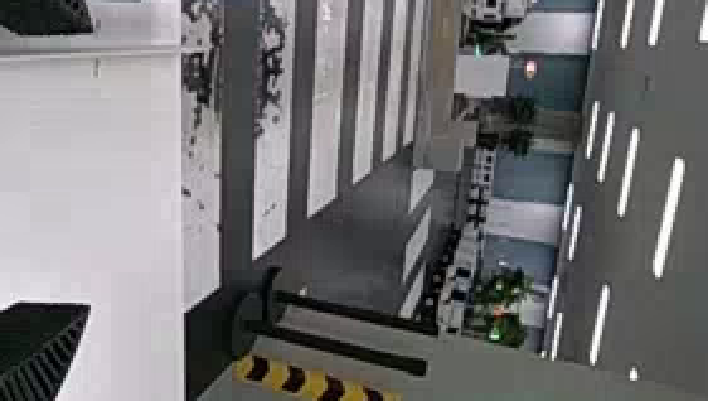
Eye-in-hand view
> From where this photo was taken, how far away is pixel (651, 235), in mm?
6612 mm
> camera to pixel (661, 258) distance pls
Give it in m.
6.006 m
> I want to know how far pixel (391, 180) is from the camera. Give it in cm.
562.4 cm
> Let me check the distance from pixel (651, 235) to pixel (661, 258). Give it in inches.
26.4 in
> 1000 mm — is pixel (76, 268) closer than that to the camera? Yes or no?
Yes
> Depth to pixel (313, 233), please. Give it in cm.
354.1 cm
